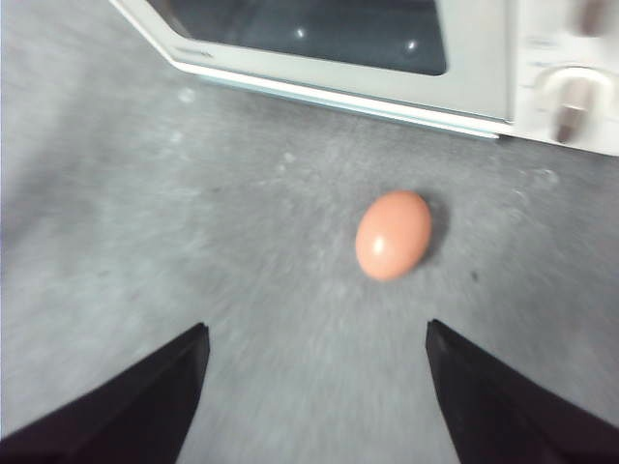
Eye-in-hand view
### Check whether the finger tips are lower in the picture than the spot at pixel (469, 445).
No.

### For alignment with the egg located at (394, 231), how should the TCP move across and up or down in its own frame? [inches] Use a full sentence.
The sideways and vertical offset from the gripper's axis to the egg located at (394, 231) is 1.8 in to the right and 0.9 in down.

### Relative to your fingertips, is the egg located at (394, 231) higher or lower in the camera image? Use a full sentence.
The egg located at (394, 231) is higher in the camera image.

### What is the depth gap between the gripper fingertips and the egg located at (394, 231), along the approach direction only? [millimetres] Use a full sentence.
The approach-axis offset between the TCP and the egg located at (394, 231) is 142 mm.

